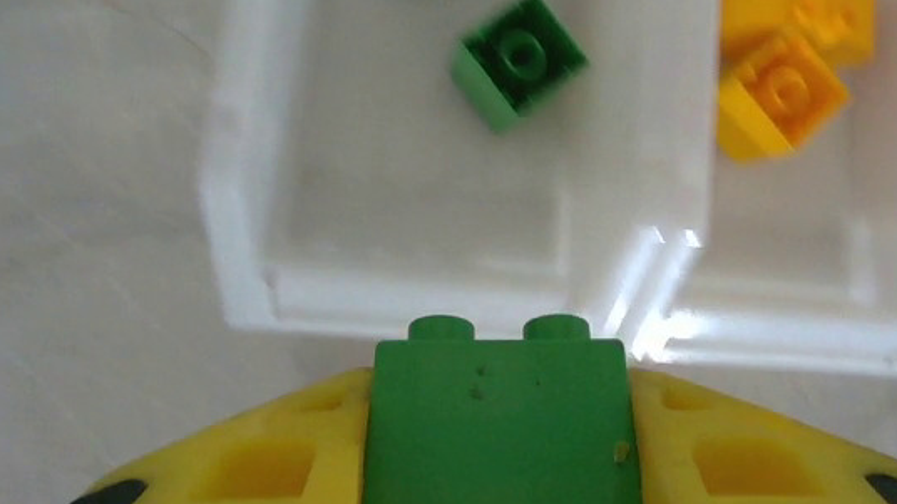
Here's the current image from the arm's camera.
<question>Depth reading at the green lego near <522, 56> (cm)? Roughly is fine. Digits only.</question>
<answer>22</answer>
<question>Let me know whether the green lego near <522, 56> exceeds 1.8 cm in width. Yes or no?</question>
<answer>yes</answer>
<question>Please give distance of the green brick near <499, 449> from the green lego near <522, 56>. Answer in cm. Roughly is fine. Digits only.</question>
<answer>16</answer>
